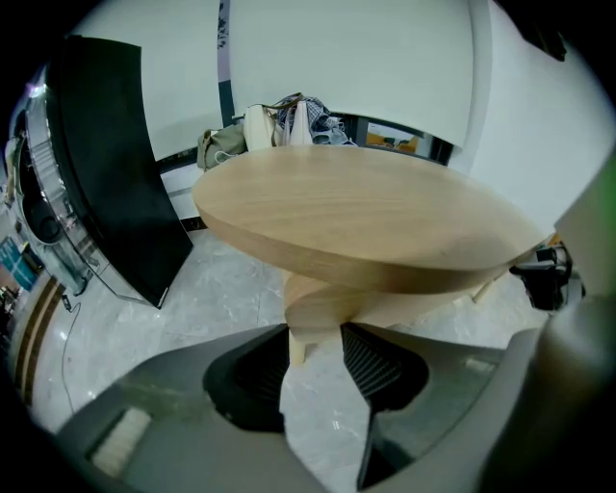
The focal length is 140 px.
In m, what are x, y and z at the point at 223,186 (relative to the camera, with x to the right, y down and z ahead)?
(-0.067, -0.049, 0.096)

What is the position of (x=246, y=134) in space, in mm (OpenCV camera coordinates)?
(-308, -553, 552)

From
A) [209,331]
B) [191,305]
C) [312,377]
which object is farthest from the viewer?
[191,305]

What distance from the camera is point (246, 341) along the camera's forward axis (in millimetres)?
64

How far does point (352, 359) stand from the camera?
0.265 ft

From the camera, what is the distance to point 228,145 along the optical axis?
1.827 feet

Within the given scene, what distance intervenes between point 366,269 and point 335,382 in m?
0.444

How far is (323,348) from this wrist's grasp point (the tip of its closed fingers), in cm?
36.6

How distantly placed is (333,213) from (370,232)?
1.9 centimetres

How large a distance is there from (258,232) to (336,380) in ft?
1.483

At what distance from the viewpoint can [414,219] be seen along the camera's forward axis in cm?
6.3

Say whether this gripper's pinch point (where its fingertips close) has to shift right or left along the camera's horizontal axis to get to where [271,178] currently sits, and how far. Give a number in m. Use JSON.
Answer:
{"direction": "left", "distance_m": 0.037}

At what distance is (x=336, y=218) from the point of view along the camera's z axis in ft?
0.200

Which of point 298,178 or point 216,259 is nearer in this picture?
point 298,178

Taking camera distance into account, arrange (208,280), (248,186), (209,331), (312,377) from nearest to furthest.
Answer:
1. (248,186)
2. (312,377)
3. (209,331)
4. (208,280)

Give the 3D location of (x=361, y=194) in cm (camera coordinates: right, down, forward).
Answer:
(3.0, -3.3, 8.0)

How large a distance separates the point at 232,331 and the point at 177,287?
1.206 ft

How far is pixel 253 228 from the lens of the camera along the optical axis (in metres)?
0.067

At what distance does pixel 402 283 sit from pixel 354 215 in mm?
35

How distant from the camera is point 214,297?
49.2 centimetres

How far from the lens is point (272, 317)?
1.484ft

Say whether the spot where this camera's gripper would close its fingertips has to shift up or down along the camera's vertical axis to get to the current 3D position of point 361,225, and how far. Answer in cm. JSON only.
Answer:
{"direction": "up", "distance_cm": 6.3}

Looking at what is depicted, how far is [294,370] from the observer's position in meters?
0.337

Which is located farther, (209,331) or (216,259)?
(216,259)

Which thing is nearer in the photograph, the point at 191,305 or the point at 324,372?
the point at 324,372

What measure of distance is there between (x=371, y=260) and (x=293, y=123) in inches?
28.72

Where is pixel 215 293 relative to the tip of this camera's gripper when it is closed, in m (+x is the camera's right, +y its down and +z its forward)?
(-0.390, 0.118, 0.393)
